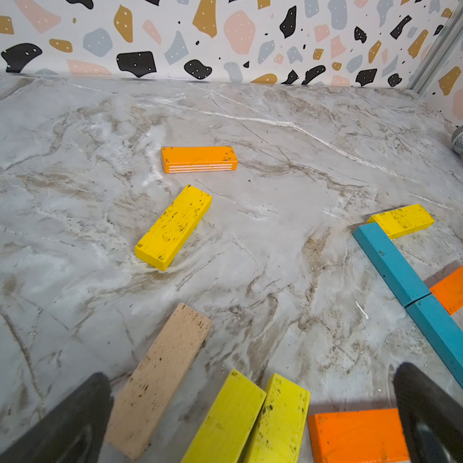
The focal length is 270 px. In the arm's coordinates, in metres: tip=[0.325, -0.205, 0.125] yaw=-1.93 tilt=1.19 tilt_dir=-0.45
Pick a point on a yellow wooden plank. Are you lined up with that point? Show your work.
Yellow wooden plank: pixel (159, 244)
Where the gripper would land, going straight down: (205, 426)
Offset right in the picture ≈ -0.052 m
Offset up in the picture ≈ 0.121 m
Picture right, in the arm's axes = (cos(yaw), sin(yaw)) = (cos(-1.93), sin(-1.93)) = (-0.352, -0.936)
Picture up, in the arm's axes = (-sin(yaw), cos(yaw)) = (0.936, -0.352)
Move = offset right × picture right + offset up × picture up = -0.052 × (-0.352, -0.936) + 0.121 × (0.936, -0.352) = (0.132, 0.006) m
New position = tip + move = (0.325, -0.205) + (0.132, 0.006) = (0.457, -0.199) m
Distance to move = √(0.132² + 0.006²) = 0.132 m
Lined up (within 0.02 m)? 0.132 ≥ 0.02, so no
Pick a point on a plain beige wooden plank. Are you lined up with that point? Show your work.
Plain beige wooden plank: pixel (143, 399)
Where the gripper would land, going straight down: (205, 426)
Offset right in the picture ≈ -0.041 m
Offset up in the picture ≈ 0.012 m
Picture right, in the arm's axes = (cos(yaw), sin(yaw)) = (cos(-1.93), sin(-1.93)) = (-0.352, -0.936)
Picture up, in the arm's axes = (-sin(yaw), cos(yaw)) = (0.936, -0.352)
Move = offset right × picture right + offset up × picture up = -0.041 × (-0.352, -0.936) + 0.012 × (0.936, -0.352) = (0.026, 0.034) m
New position = tip + move = (0.325, -0.205) + (0.026, 0.034) = (0.351, -0.171) m
Distance to move = √(0.026² + 0.034²) = 0.043 m
Lined up (within 0.02 m)? 0.043 ≥ 0.02, so no
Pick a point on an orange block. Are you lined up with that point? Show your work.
Orange block: pixel (455, 290)
Where the gripper would land, going straight down: (205, 426)
Offset right in the picture ≈ 0.252 m
Offset up in the picture ≈ 0.117 m
Picture right, in the arm's axes = (cos(yaw), sin(yaw)) = (cos(-1.93), sin(-1.93)) = (-0.352, -0.936)
Picture up, in the arm's axes = (-sin(yaw), cos(yaw)) = (0.936, -0.352)
Move = offset right × picture right + offset up × picture up = 0.252 × (-0.352, -0.936) + 0.117 × (0.936, -0.352) = (0.021, -0.277) m
New position = tip + move = (0.325, -0.205) + (0.021, -0.277) = (0.346, -0.482) m
Distance to move = √(0.021² + (-0.277)²) = 0.278 m
Lined up (within 0.02 m)? 0.278 ≥ 0.02, so no
